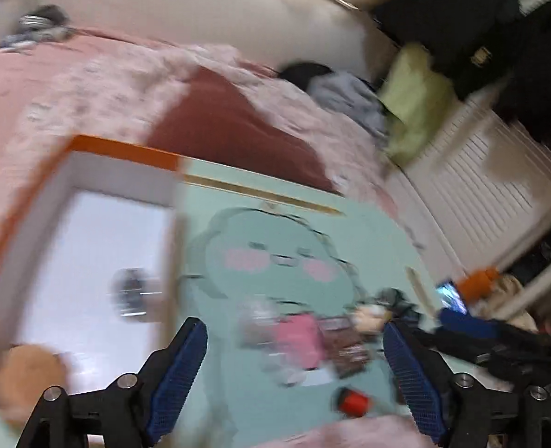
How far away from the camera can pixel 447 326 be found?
0.163m

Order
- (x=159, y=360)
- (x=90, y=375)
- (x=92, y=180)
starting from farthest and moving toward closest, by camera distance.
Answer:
1. (x=92, y=180)
2. (x=90, y=375)
3. (x=159, y=360)

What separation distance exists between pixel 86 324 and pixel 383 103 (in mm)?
1211

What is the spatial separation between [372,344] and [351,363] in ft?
0.178

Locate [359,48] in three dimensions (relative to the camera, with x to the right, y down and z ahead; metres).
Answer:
(0.416, -0.927, 1.242)

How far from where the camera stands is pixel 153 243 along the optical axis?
266 millimetres

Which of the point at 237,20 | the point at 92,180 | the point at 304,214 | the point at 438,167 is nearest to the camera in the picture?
the point at 92,180

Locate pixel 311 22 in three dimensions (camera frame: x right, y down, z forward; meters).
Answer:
(0.153, -0.976, 1.125)

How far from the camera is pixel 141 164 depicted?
0.267m

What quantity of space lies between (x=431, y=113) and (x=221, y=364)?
1112 millimetres

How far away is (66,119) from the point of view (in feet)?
1.563

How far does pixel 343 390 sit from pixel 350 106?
1.188 m

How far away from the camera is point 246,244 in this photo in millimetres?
323

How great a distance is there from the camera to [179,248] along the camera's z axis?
0.277m

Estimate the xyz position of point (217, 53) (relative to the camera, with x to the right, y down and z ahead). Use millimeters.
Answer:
(-238, -686, 988)

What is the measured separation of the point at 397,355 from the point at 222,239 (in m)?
0.246

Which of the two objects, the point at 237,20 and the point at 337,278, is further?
the point at 237,20

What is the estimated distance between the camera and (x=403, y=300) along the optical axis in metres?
0.305

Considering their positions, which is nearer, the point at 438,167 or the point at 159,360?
the point at 159,360

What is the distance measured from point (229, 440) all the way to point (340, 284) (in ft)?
0.746

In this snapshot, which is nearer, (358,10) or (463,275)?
(463,275)

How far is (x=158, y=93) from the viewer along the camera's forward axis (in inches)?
27.88

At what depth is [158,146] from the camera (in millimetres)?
388
